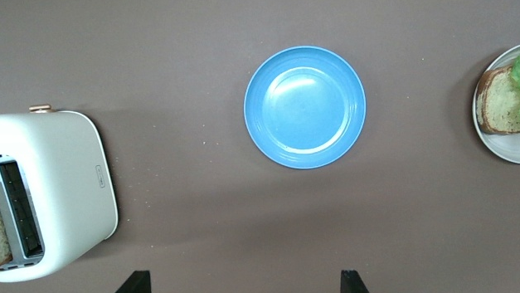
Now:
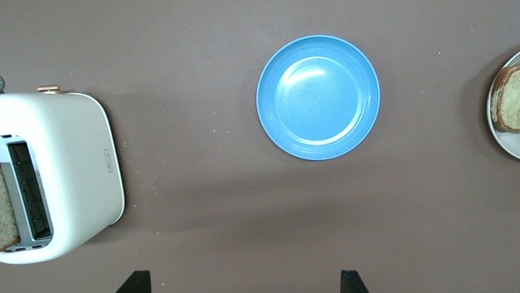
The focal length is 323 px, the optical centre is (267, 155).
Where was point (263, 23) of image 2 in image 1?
[248, 36]
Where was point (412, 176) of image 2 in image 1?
[402, 181]
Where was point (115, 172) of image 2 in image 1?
[108, 187]
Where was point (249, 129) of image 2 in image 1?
[238, 141]
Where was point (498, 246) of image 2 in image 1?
[492, 248]
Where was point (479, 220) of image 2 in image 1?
[472, 223]
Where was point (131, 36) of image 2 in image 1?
[120, 54]
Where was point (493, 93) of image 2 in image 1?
[478, 96]
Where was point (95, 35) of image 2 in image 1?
[85, 54]
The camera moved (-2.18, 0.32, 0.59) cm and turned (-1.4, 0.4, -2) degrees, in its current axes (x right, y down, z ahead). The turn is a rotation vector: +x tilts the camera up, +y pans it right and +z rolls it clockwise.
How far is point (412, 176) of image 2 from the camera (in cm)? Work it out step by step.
Match in image 1: (402, 181)
Lens distortion: small
With the camera's turn undone = (402, 181) rotated by (1.4, -0.4, 2) degrees = (398, 178)
Disparity in x = 398 - 412 = -14 px
Pixels from centre = 398 - 267 = 131 px
Depth = (focal length × move right - pixels from centre × move ahead) / disparity = (323 × (-2.18) - 131 × 0.59) / (-14) = (-704.14 - 77.29) / (-14) = -781.43 / (-14) = 55.8 cm
